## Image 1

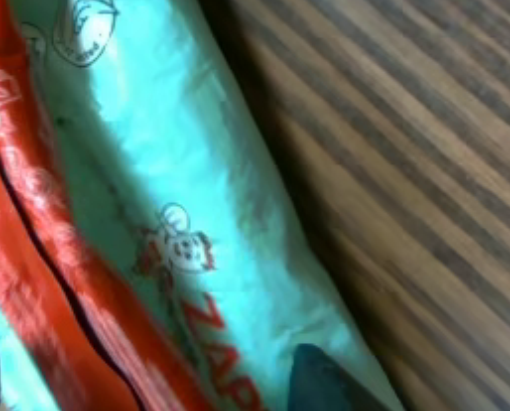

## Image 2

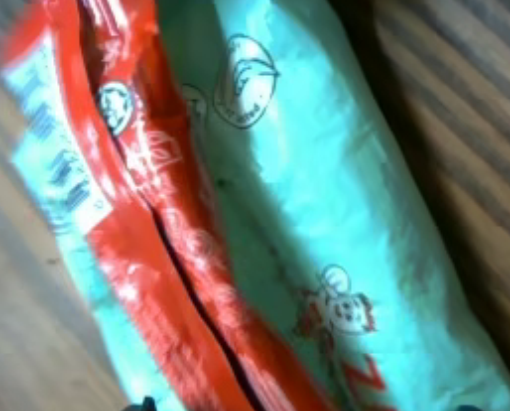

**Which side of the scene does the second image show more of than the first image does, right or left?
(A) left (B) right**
(A) left

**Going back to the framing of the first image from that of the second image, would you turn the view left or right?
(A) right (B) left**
(A) right

